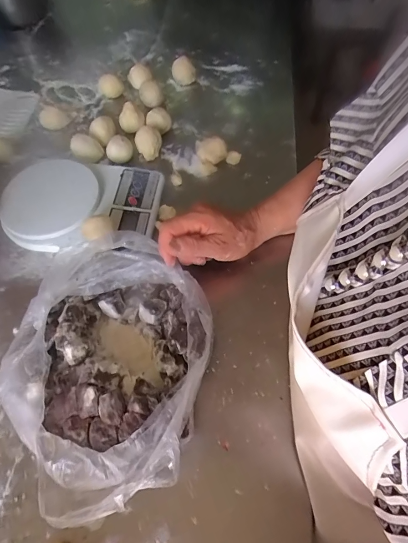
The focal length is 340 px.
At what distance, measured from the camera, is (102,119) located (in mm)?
540

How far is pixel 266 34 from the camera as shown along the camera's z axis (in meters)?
0.70

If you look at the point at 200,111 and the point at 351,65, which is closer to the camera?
the point at 200,111

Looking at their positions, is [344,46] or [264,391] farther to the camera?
[344,46]

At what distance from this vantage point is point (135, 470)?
0.924ft

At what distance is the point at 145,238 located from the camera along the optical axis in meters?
0.41

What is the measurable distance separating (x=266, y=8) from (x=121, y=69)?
1.193ft

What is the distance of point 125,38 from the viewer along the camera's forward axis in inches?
27.53

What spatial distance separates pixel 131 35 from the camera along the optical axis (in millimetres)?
716

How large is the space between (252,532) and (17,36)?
958 mm

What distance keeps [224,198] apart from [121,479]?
0.38 meters

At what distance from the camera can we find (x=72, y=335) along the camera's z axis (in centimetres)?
35.9

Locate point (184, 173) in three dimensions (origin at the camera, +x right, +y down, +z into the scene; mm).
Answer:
(-30, -151, 523)

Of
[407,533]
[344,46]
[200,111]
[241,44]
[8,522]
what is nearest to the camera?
[407,533]

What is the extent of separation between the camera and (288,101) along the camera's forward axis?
1.966 ft

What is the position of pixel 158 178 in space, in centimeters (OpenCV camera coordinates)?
(-6.6, -13.7, 50.0)

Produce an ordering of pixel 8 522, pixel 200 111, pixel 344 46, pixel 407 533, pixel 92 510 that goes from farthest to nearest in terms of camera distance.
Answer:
pixel 344 46
pixel 200 111
pixel 8 522
pixel 92 510
pixel 407 533

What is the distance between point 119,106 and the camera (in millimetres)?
636

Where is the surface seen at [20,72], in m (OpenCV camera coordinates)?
(-0.377, -0.410, 0.699)

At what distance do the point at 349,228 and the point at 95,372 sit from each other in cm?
26.3

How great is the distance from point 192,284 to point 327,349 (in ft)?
0.59

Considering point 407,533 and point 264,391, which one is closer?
point 407,533

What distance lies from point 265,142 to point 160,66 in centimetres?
29.2
